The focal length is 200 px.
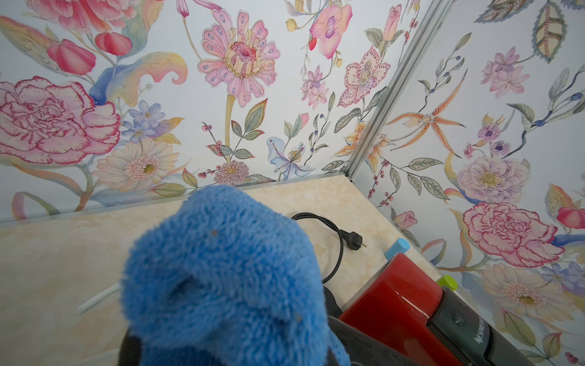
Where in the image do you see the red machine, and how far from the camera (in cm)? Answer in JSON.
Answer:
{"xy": [398, 300], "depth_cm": 21.9}

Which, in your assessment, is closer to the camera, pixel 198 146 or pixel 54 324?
pixel 54 324

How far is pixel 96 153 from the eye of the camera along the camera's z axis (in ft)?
1.14

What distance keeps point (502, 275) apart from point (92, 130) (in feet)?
2.90

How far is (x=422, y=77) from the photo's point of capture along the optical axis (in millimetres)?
586

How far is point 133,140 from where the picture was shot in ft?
1.19

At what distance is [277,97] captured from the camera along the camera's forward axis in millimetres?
460

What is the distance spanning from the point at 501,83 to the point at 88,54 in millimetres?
769

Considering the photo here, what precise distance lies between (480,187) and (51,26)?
32.42 inches

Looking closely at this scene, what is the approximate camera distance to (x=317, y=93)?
51.3 centimetres

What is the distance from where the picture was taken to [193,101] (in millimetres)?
377

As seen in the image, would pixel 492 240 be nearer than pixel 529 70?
No

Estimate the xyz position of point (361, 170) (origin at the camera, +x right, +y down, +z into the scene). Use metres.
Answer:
(0.274, -0.030, 0.780)

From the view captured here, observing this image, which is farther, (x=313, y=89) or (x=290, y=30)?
(x=313, y=89)

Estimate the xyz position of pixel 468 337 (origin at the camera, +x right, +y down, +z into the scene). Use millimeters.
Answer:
(166, 139, 190)

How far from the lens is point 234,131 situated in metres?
0.46

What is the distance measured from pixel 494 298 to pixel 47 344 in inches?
33.03

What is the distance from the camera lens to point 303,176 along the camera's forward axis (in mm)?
694
